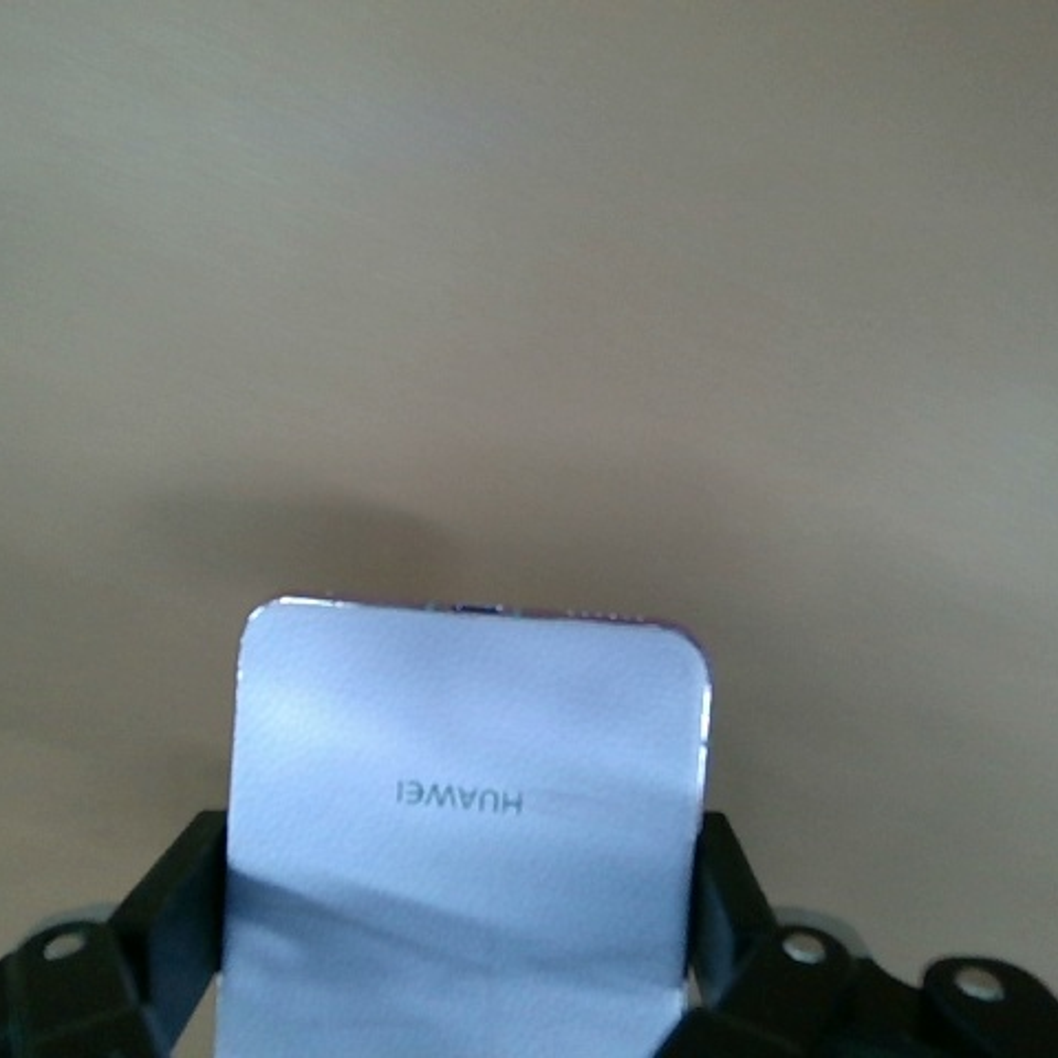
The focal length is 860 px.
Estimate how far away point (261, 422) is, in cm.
19.2
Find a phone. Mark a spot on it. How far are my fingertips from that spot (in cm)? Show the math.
Where the fingertips would meet: at (469, 843), depth ≈ 16.4 cm
Phone: at (463, 816), depth ≈ 13.0 cm
Forward = object depth − fingertip depth = 13.0 − 16.4 = -3.4 cm
Right of the fingertips ≈ 0.1 cm
Down from the fingertips ≈ -1.6 cm
Straight-line distance = √(forward² + right² + down²) = √((-3.4)² + 0.1² + (-1.6)²) = 3.8 cm
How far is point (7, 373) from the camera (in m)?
0.185
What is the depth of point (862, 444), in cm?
20.4
